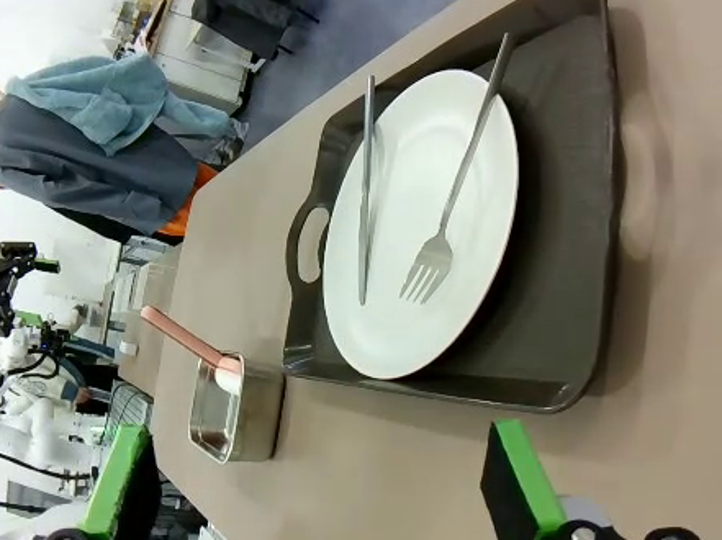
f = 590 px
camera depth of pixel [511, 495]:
115 mm
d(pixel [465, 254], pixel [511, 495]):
298 mm
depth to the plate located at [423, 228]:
469 mm
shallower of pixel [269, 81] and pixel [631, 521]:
Pixel [631, 521]
